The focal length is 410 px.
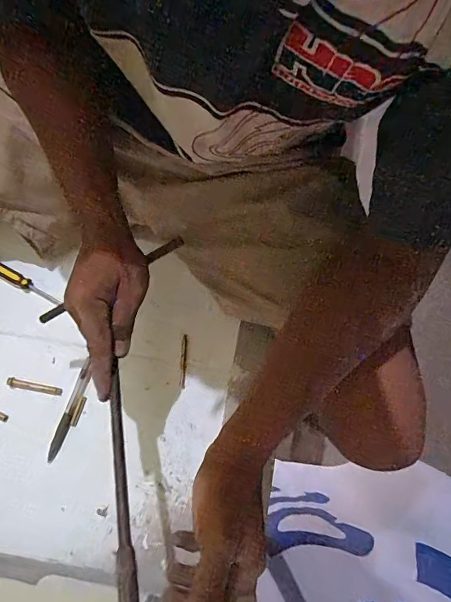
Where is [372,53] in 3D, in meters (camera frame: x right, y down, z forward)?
(0.091, -0.153, 0.257)

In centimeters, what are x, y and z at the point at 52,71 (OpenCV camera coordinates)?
(-15.6, -20.7, 37.4)

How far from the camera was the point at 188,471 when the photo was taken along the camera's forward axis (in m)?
0.513

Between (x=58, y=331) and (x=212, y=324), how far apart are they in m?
0.210

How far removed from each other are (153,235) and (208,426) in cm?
24.9

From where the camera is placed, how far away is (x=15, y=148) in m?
0.503

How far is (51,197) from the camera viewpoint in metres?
0.536

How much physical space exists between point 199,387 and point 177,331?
0.269 ft

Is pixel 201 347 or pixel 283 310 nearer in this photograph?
pixel 283 310

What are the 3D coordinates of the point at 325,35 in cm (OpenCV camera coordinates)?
(6.2, -16.4, 25.5)

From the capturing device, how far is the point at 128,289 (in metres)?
0.388

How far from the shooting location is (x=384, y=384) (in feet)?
1.335

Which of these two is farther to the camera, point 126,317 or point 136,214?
point 136,214

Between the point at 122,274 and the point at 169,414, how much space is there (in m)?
0.228

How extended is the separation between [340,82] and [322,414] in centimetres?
30.6

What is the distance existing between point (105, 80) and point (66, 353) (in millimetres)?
340

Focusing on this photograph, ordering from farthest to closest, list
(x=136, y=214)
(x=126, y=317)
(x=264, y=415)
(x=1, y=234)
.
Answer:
(x=1, y=234), (x=136, y=214), (x=126, y=317), (x=264, y=415)

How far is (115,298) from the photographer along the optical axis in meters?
0.383

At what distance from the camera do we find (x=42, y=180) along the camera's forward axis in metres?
0.525

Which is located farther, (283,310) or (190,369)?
(190,369)

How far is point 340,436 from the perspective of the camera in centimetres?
41.9

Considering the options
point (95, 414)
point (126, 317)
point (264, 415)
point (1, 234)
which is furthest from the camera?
point (1, 234)

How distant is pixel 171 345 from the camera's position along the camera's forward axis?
0.559 metres
